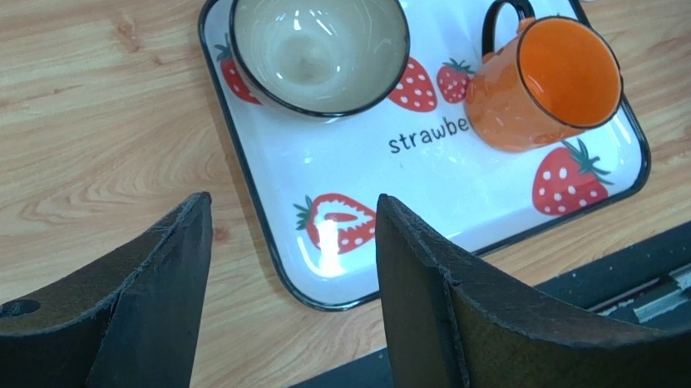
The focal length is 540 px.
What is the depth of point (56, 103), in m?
0.394
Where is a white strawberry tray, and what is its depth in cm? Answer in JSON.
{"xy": [405, 150], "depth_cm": 44.0}
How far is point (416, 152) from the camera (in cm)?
44.2
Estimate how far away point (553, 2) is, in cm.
51.3
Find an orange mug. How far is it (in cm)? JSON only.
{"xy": [560, 59], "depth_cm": 43.0}
